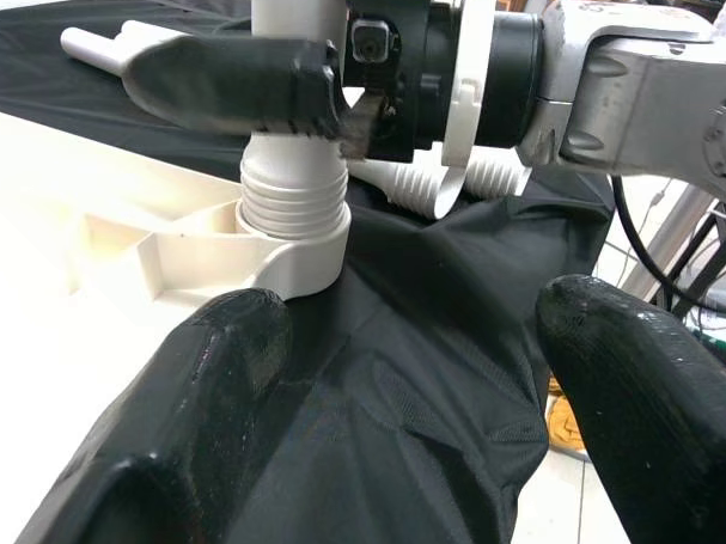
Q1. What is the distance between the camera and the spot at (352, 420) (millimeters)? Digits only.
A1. 179

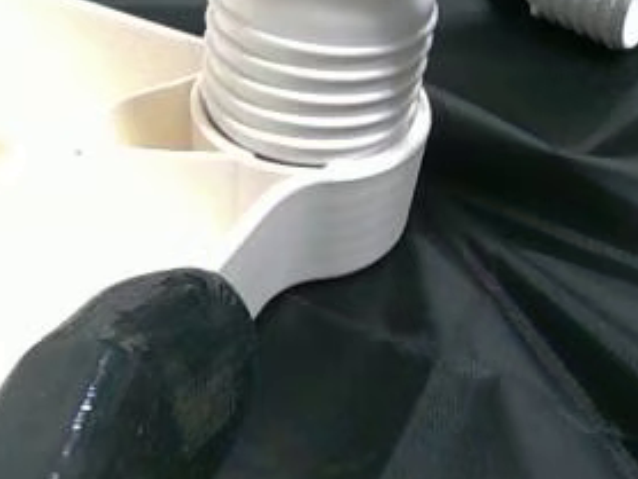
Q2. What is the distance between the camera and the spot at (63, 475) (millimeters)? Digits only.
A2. 63

